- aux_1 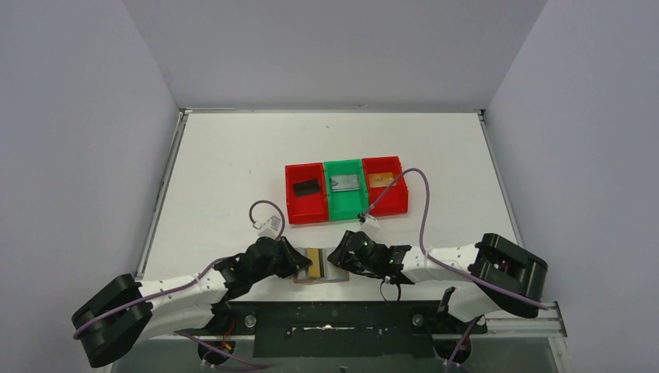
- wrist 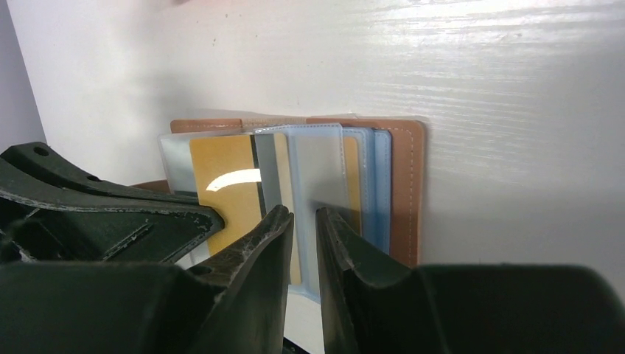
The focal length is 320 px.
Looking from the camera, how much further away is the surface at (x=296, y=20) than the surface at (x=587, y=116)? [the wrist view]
0.055 metres.

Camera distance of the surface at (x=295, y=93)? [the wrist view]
0.161 metres.

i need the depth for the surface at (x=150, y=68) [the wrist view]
Somewhere near 0.243 metres.

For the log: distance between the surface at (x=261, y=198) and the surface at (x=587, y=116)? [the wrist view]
approx 0.136 metres

